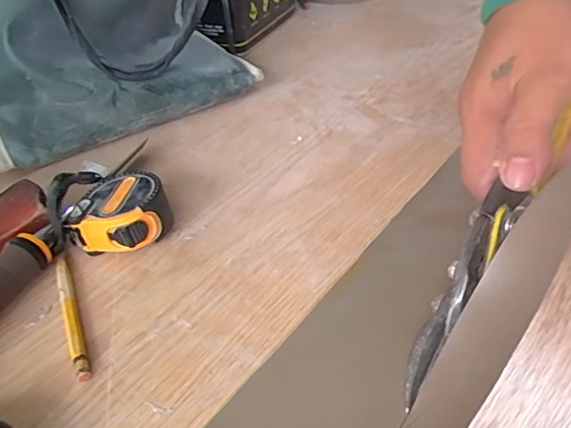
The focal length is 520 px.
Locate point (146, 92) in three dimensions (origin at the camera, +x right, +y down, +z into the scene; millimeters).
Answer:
(-125, -109, 464)

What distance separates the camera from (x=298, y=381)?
275 millimetres

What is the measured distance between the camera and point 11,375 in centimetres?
29.1

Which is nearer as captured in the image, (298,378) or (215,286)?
(298,378)

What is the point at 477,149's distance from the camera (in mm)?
308

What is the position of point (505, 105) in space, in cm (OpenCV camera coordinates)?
(12.0, -6.0, 28.2)

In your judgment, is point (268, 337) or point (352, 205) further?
point (352, 205)

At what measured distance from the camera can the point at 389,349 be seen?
11.03 inches

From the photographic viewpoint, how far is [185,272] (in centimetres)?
34.6

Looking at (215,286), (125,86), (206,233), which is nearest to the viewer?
(215,286)

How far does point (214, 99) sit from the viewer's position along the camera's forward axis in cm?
51.2

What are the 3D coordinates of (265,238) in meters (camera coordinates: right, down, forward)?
(-0.014, 0.018, 0.366)

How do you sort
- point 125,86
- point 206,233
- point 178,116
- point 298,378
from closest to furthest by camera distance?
point 298,378
point 206,233
point 125,86
point 178,116

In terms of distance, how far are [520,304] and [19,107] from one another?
398mm

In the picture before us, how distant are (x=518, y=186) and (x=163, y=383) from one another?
0.216m

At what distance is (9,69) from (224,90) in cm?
19.0

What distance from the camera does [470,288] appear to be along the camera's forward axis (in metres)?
0.262

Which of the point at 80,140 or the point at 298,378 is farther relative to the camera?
the point at 80,140

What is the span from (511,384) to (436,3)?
0.684 meters

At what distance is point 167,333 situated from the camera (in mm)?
307

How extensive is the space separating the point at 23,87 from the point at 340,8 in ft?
1.548

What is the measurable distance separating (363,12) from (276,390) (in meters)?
0.585

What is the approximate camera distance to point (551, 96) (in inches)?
10.18
